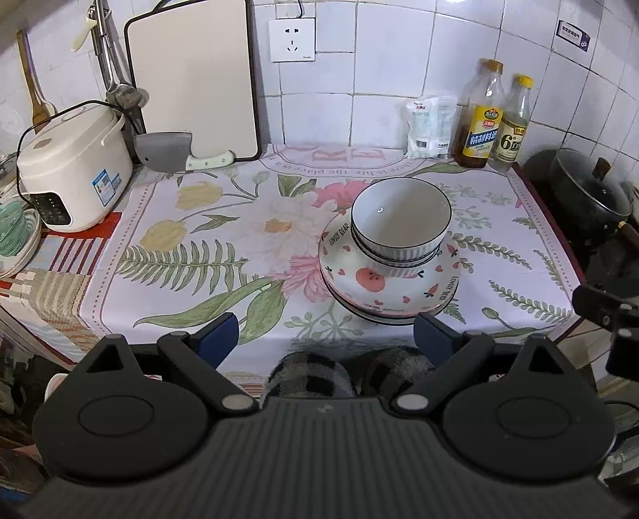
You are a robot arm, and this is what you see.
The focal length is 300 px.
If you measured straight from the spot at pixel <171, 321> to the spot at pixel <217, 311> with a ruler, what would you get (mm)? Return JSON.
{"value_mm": 72}

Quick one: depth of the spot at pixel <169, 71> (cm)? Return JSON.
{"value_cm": 46.3}

